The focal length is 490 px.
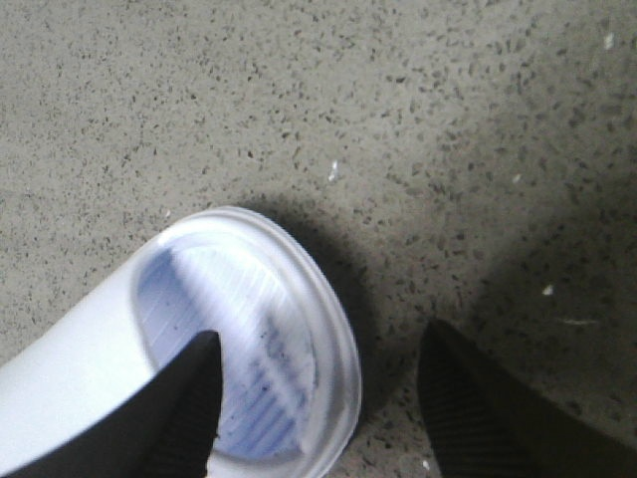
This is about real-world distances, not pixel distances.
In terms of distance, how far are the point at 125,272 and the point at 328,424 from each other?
8.1 cm

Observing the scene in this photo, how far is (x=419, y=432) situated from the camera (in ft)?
0.44

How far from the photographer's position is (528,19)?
0.13 m

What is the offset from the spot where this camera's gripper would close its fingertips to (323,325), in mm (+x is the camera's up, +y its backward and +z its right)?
(7, -6, 0)

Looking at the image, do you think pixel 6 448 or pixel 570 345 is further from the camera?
pixel 6 448

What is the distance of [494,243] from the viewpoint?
0.428ft

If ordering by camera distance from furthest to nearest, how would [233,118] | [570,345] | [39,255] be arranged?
[39,255] → [233,118] → [570,345]

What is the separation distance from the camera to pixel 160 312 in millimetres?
151

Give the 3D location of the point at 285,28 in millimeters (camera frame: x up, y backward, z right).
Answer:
(74, -181, -14)

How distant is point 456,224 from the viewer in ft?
0.45

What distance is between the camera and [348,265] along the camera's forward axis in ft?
0.50

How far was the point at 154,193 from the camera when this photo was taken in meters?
0.21

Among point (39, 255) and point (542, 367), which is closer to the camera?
point (542, 367)

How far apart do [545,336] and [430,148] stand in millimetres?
60

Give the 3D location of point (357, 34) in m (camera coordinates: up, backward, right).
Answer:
(0.065, -0.163, 0.012)

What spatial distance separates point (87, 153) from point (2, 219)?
0.08 meters

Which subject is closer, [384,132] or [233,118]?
[384,132]

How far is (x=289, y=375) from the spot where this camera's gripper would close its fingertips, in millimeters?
23

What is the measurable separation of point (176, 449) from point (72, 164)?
203 mm

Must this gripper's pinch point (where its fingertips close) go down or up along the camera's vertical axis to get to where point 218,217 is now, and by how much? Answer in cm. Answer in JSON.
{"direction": "up", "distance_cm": 3.5}

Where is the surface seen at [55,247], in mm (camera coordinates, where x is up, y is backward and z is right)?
(-9, -242, -132)

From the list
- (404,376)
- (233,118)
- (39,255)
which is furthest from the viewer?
(39,255)

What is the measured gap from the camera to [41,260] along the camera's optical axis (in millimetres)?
248

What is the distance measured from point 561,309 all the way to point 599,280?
1.1 centimetres

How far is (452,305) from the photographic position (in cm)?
13.4

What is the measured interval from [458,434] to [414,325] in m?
0.05

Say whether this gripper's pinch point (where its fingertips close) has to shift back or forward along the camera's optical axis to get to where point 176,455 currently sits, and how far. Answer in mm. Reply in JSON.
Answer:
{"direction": "back", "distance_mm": 36}
